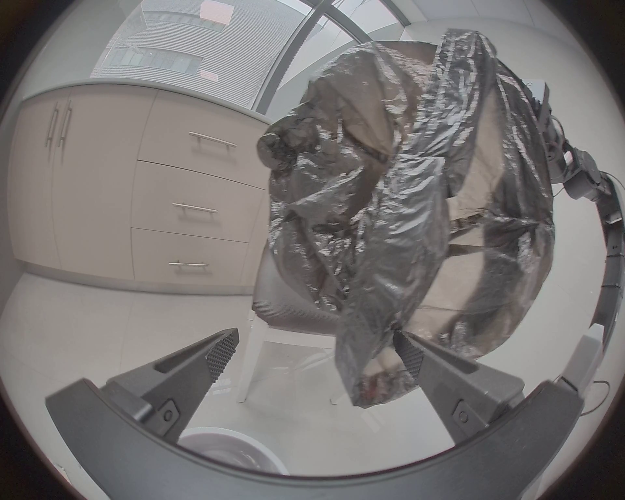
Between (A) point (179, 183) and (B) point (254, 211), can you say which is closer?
(A) point (179, 183)

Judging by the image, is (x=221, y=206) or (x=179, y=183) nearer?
(x=179, y=183)

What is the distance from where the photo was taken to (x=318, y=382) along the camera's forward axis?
55.8cm

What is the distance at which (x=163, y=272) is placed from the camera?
52.0cm

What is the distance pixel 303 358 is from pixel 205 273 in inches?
21.41

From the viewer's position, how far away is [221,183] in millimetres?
501

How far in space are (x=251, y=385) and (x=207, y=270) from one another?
0.467 metres

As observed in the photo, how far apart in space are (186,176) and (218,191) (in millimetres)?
117

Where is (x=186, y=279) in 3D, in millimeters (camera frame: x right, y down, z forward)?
(-518, 116, 586)

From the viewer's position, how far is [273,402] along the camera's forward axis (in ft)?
1.399

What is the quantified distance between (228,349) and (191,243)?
613 millimetres

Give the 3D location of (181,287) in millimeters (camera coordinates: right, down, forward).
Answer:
(-597, 170, 641)

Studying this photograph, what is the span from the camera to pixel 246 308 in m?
0.773

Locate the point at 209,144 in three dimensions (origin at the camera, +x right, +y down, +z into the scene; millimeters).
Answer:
(-320, -329, 417)

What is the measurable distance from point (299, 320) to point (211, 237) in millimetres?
510

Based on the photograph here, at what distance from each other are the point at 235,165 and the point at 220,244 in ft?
0.989

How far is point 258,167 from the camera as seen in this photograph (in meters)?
0.540

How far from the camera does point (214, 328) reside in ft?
1.951

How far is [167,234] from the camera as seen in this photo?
47.4 centimetres

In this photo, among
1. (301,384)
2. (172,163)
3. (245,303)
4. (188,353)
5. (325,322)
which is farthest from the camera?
(245,303)

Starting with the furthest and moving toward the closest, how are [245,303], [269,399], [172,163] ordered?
[245,303] → [269,399] → [172,163]

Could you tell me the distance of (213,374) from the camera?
0.209 feet

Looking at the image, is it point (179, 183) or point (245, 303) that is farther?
point (245, 303)
